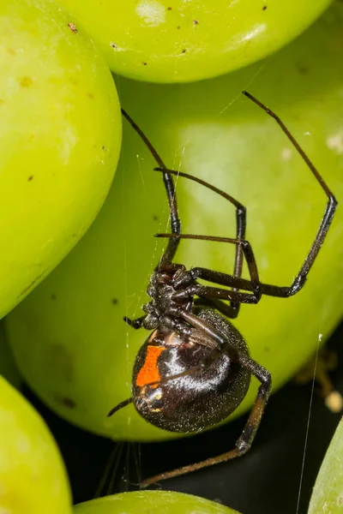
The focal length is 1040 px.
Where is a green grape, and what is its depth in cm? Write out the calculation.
Pixel: (153, 505)
Edges: (75, 506), (237, 511)
Span in pixels = √((237 - 75)² + (511 - 506)²) = 162 px
True span ≈ 1.1 cm
Depth = focal length · true span / span in pixels = 1040 · 1.1 / 162 = 7.1 cm
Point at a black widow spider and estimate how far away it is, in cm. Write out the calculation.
Pixel: (201, 331)
Edges: (170, 475), (255, 101)
Span in pixels = √((255 - 170)² + (475 - 101)²) = 384 px
True span ≈ 2.8 cm
Depth = focal length · true span / span in pixels = 1040 · 2.8 / 384 = 7.6 cm
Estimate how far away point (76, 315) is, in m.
0.079
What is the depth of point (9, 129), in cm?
6.2
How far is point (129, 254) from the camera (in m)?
0.077
